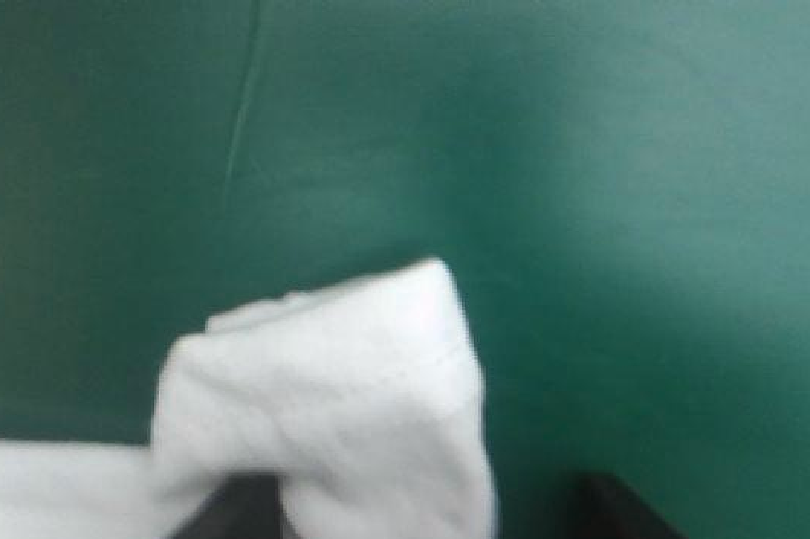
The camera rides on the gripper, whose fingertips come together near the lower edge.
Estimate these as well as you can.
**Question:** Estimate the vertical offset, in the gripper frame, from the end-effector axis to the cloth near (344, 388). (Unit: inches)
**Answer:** up: 1.1 inches

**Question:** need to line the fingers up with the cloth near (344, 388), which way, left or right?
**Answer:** left

